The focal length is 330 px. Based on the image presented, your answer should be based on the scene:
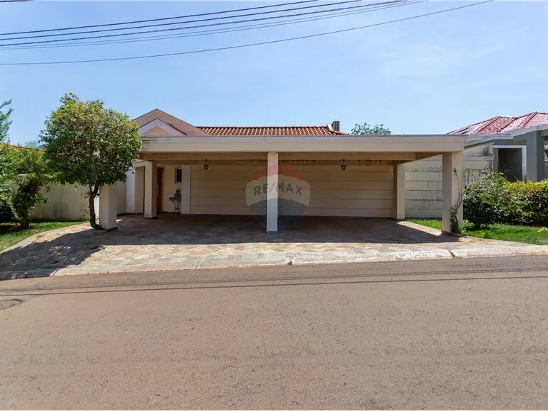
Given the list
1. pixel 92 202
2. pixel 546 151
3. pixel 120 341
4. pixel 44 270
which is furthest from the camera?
pixel 546 151

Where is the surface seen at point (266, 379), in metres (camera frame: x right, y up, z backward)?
(-0.06, -1.42, -2.71)

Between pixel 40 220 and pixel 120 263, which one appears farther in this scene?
pixel 40 220

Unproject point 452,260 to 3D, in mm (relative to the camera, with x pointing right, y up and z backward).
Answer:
(3632, -1115, -6691)

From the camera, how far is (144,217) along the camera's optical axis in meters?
15.1

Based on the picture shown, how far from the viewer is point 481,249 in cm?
737

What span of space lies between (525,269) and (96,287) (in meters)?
7.43

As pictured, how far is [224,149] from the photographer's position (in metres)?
10.2

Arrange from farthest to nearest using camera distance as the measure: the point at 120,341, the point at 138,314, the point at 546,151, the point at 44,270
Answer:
the point at 546,151 > the point at 44,270 > the point at 138,314 > the point at 120,341

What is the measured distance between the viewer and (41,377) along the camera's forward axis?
288cm

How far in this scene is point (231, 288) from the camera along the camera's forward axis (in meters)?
5.34

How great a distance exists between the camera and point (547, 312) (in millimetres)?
3847

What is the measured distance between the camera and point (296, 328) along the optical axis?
12.0 feet

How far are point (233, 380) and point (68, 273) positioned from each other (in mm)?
5661

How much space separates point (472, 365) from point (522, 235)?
7.63 meters

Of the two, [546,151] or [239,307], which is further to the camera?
[546,151]

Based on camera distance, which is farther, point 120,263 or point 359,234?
point 359,234

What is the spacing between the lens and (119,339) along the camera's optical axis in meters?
3.55

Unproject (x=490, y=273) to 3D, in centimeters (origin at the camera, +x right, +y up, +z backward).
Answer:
(365, -115, -553)

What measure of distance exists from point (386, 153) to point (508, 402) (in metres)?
10.1

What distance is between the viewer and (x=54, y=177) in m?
9.67

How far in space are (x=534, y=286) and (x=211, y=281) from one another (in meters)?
5.00

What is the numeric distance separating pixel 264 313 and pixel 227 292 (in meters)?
1.14
